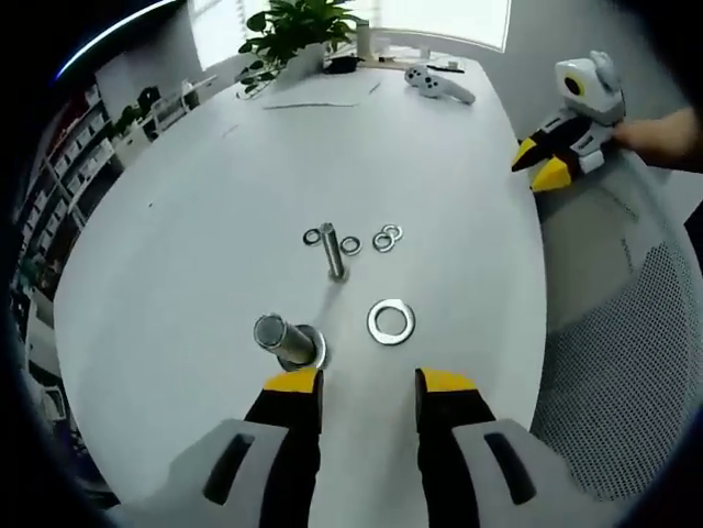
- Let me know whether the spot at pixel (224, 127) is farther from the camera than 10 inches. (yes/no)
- yes
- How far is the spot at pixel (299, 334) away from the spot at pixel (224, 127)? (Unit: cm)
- 55.3 centimetres
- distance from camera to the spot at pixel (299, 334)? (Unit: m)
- 0.121 metres
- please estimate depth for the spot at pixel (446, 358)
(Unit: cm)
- 15.3 centimetres
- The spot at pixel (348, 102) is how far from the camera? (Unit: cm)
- 38.9 centimetres
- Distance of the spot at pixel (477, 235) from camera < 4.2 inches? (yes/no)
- no
